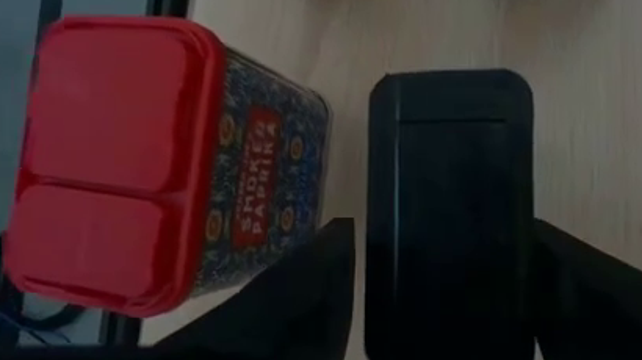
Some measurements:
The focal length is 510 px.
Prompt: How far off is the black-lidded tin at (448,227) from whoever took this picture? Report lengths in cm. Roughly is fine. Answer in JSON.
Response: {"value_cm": 9}

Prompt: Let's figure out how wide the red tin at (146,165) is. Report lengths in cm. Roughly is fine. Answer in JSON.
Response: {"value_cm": 9}

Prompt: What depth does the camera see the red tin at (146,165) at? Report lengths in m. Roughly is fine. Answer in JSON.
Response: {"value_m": 0.11}

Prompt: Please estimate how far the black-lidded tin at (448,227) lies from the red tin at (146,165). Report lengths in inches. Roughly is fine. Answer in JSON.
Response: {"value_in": 3}

